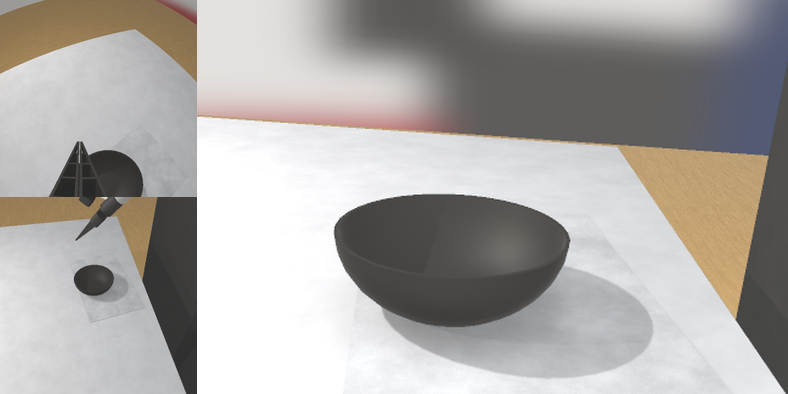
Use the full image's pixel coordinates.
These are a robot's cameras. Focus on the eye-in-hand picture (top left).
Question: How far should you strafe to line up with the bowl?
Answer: right 10.8 centimetres

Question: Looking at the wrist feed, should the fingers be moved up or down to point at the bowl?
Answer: down

